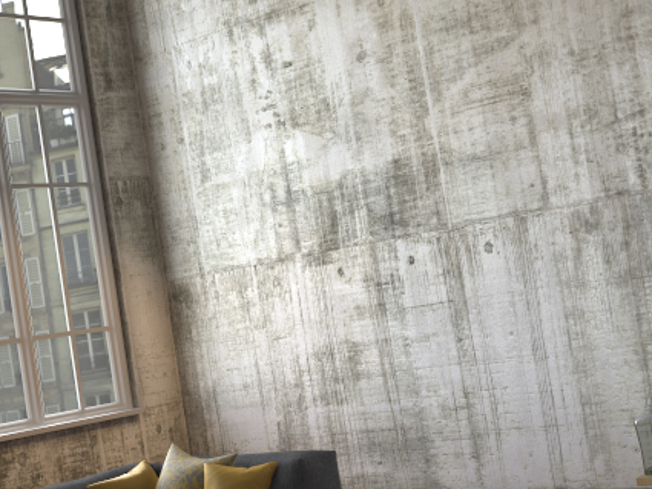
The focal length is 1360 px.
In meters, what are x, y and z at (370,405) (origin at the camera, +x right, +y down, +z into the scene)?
(0.29, 1.06, 8.92)

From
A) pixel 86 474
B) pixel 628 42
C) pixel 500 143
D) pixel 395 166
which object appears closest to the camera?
pixel 628 42

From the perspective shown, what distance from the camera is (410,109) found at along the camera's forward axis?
856 centimetres

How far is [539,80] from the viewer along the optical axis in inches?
312

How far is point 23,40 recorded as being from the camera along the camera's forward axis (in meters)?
9.61

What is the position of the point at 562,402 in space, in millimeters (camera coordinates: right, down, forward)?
(1396, 933, 7941)

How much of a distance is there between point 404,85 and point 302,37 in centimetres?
92

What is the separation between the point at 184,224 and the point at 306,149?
130 cm

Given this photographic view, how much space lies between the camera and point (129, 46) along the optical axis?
1023cm

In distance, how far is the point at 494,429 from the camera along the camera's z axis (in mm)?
8272

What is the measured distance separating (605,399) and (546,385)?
0.40 m

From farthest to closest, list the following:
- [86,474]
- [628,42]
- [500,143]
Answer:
[86,474] → [500,143] → [628,42]

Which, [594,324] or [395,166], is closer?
[594,324]

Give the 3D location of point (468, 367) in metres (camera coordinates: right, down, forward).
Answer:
(0.89, 0.76, 8.38)

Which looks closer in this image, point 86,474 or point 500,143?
point 500,143

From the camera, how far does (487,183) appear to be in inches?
323

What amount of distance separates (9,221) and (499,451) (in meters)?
3.62

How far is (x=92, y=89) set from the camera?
32.6 ft

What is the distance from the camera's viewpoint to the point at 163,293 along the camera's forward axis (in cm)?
1013

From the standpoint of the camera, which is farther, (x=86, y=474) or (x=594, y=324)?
(x=86, y=474)

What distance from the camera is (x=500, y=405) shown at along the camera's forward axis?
27.0ft

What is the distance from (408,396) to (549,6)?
2619 mm

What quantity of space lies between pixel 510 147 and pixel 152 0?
10.8 ft
